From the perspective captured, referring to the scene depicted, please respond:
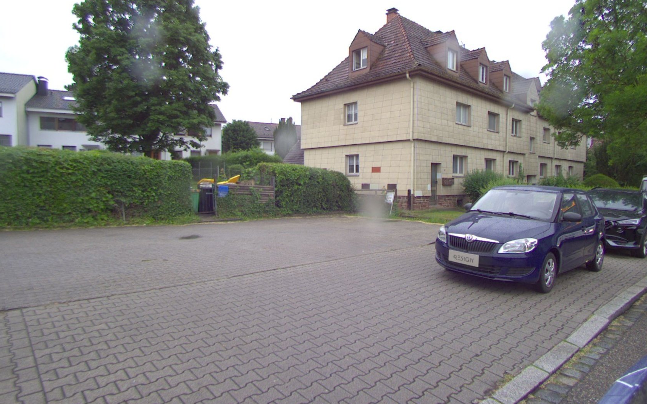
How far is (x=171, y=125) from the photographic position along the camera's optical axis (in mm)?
25632

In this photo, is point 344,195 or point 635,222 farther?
point 344,195

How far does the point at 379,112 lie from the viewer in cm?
1867

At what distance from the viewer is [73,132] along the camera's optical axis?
124 ft

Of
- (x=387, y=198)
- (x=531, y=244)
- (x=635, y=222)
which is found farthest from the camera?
(x=387, y=198)

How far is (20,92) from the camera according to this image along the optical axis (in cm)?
3421

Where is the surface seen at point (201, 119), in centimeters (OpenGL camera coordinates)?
(-830, 540, -2587)

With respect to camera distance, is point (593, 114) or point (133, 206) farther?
point (593, 114)

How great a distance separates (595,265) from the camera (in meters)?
6.94

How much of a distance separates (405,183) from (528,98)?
47.4 ft

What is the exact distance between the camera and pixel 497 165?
23.4m

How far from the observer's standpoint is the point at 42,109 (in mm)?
35845

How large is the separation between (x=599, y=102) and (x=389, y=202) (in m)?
8.30

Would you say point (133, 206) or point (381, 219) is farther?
point (381, 219)

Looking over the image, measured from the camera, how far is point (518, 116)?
24959mm

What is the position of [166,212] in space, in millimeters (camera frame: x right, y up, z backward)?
(-5046, -333, -12353)

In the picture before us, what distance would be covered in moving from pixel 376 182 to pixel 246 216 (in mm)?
7674

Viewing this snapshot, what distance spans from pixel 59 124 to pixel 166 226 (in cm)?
3449

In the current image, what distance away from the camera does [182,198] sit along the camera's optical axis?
1276cm

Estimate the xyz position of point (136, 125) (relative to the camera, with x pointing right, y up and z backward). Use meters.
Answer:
(-14.22, 5.59, -28.91)

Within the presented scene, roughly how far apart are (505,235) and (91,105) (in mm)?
28870

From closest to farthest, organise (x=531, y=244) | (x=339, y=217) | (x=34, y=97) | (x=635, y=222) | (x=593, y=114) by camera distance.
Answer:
1. (x=531, y=244)
2. (x=635, y=222)
3. (x=593, y=114)
4. (x=339, y=217)
5. (x=34, y=97)

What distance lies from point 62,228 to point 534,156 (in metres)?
27.9
